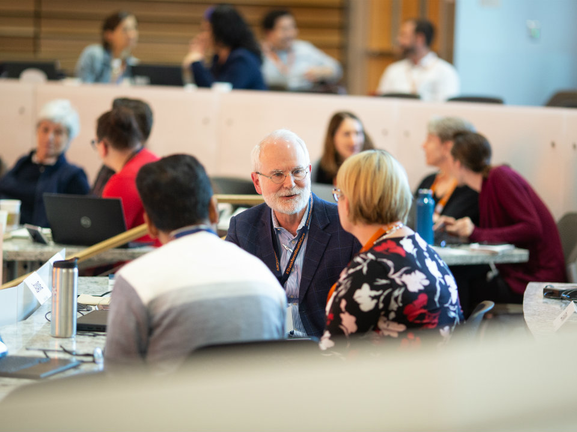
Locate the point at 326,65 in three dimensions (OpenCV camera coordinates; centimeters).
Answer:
(40, -159, 1470)

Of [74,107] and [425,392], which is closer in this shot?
[425,392]

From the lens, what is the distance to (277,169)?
4.74 m

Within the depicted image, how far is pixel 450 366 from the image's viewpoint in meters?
0.74

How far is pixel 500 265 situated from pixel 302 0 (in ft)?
36.4

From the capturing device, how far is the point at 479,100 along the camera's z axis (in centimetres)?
1129

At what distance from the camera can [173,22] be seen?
18312mm

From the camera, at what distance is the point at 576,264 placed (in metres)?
7.33

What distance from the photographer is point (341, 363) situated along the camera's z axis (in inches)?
29.2

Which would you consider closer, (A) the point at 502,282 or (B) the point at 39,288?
(B) the point at 39,288

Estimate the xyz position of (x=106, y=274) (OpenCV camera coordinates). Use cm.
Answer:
(-89, 29, 680)

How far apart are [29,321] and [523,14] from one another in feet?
38.4

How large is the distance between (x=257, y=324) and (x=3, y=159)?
910 centimetres

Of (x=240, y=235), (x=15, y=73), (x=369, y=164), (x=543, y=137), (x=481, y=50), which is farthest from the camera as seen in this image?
(x=481, y=50)

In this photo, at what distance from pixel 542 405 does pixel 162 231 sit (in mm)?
2319

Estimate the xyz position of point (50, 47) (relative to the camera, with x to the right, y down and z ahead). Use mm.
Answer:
(-3066, -2171, 17875)

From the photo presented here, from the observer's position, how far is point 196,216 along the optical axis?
299 cm

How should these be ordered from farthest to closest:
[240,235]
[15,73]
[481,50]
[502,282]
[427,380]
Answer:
1. [481,50]
2. [15,73]
3. [502,282]
4. [240,235]
5. [427,380]

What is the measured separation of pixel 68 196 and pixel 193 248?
356 cm

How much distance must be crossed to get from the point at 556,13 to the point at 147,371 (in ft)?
42.6

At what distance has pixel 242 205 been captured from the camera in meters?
8.80

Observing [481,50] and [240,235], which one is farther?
[481,50]

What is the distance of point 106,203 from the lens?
20.3ft
